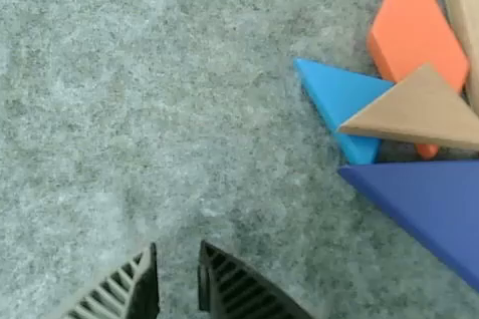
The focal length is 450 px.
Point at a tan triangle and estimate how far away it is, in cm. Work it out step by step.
Position in the image: (421, 113)
Opposite edges: (418, 143), (429, 65)
Size in pixels = √((429 - 418)² + (143 - 65)²) = 79 px
Physical size ≈ 2.7 cm
Depth = focal length · physical size / size in pixels = 450 · 2.7 / 79 = 15.4 cm
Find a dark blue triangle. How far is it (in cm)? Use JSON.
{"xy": [447, 210], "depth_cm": 14.0}
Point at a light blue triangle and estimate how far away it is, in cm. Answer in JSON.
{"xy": [335, 94], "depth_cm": 15.2}
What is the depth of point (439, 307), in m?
0.14
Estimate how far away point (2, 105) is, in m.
0.17
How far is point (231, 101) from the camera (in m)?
0.16
